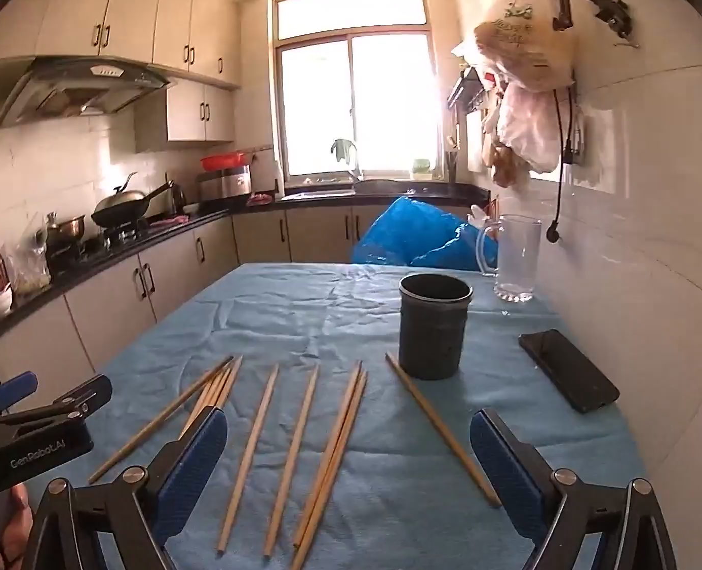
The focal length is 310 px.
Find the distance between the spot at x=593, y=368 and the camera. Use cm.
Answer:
29.7
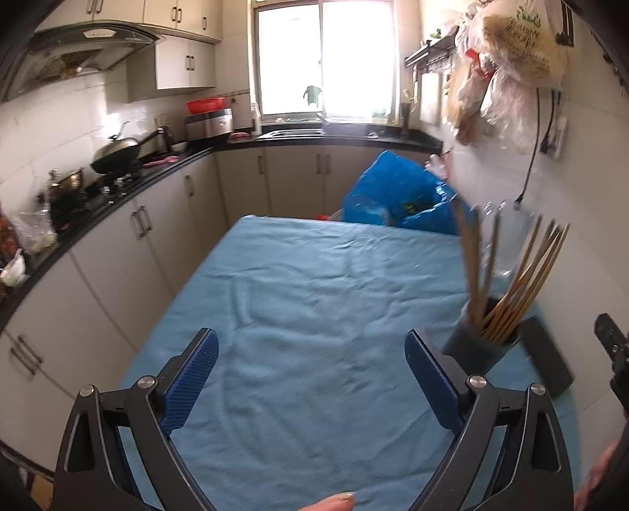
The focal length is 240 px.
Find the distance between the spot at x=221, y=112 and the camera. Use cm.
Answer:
126.2
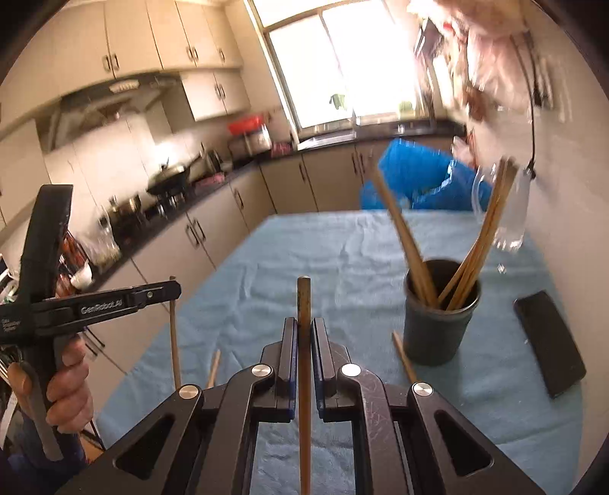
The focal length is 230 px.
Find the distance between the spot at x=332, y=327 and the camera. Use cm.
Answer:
31.4
